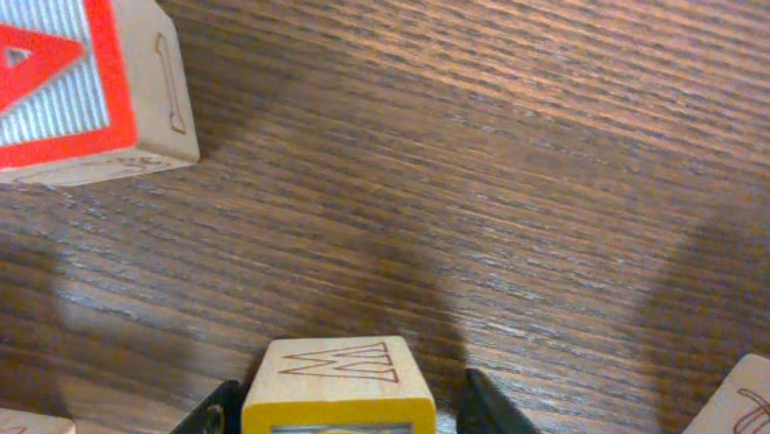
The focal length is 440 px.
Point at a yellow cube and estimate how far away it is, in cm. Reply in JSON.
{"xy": [341, 408], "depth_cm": 7.0}
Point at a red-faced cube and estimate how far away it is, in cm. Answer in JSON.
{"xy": [49, 75], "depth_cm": 6.5}
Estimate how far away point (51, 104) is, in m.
0.065
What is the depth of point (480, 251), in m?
0.099
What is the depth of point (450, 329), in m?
0.101
